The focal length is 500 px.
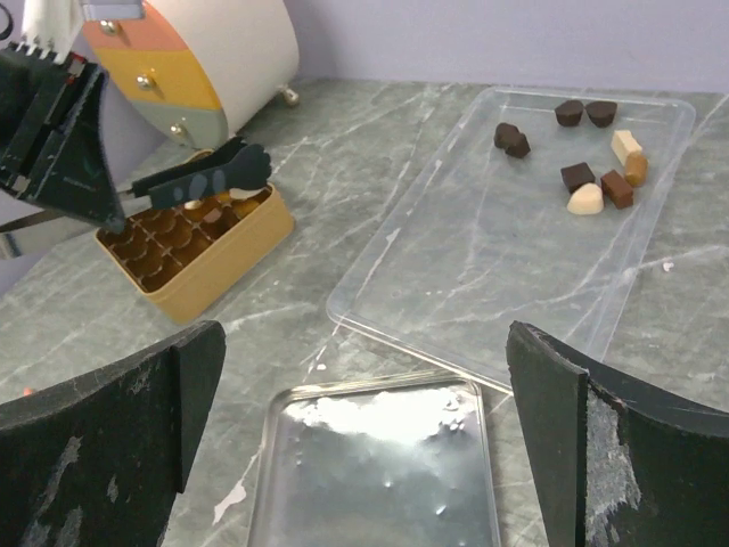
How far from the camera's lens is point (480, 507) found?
0.34 m

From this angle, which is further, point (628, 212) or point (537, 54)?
point (537, 54)

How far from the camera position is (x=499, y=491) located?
0.34m

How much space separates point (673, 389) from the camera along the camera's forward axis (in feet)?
1.15

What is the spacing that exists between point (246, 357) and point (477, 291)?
23.4 cm

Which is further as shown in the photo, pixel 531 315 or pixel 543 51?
pixel 543 51

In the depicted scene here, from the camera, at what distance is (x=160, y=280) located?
0.54m

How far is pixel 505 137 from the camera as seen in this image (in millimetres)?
549

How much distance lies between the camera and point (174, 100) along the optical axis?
0.67 m

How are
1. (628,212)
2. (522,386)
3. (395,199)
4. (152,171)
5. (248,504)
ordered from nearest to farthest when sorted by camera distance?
1. (522,386)
2. (248,504)
3. (628,212)
4. (395,199)
5. (152,171)

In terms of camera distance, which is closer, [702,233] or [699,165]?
[702,233]

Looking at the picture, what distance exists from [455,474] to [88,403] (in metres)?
0.32

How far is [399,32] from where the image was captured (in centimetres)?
67.3

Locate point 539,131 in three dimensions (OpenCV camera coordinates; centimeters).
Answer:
(20.4, -16.5, 56.6)

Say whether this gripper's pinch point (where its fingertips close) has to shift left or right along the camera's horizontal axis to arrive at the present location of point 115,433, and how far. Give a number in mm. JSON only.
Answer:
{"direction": "left", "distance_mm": 46}

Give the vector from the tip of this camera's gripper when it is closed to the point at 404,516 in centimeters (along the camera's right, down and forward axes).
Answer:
(2.9, 15.7, 20.4)

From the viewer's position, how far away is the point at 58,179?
32.7cm

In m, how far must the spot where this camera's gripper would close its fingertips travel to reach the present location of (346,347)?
0.32

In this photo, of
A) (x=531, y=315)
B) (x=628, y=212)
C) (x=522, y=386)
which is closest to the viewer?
(x=522, y=386)

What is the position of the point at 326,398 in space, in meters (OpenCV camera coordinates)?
(-0.033, 0.109, 0.434)

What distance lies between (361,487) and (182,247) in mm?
329

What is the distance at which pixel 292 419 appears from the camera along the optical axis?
0.43 m

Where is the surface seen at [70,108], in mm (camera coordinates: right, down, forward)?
(-188, -105, 321)

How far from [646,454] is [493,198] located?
47.5cm

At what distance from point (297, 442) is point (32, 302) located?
0.47m

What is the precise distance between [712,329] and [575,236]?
0.456ft

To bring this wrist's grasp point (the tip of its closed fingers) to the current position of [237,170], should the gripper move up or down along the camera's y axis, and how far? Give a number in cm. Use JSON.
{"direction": "up", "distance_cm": 11.1}
